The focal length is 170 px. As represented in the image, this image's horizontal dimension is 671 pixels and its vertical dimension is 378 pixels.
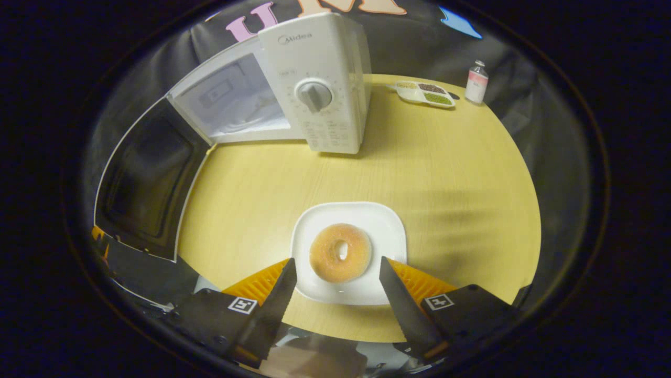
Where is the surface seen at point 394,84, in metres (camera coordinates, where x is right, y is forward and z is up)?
(0.177, 0.371, 0.369)

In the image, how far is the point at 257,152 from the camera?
328 mm

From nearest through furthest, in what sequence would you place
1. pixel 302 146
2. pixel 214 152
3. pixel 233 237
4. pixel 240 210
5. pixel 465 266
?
pixel 465 266
pixel 233 237
pixel 240 210
pixel 302 146
pixel 214 152

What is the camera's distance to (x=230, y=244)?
0.23m

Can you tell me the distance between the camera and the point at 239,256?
0.22 meters

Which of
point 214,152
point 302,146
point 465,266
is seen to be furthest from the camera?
point 214,152

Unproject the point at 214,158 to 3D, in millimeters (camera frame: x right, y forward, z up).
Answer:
(-337, 365, 112)

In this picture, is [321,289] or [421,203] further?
[421,203]

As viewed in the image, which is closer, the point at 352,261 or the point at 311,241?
the point at 352,261

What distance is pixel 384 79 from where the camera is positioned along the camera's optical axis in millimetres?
402

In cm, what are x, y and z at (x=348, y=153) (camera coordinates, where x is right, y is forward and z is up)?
(2.0, 25.6, 7.3)

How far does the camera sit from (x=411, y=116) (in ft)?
0.96

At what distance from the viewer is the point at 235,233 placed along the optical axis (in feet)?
0.79

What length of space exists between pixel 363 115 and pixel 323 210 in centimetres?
18.0

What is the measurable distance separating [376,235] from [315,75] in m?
0.22

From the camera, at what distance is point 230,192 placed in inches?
11.38

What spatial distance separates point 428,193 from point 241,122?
425mm

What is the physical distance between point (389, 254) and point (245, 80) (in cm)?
59.7

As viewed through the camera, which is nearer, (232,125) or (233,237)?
(233,237)

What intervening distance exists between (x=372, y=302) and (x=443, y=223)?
146mm

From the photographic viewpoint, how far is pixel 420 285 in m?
0.09

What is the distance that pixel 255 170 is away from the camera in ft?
0.99

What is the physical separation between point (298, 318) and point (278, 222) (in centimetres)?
16.5
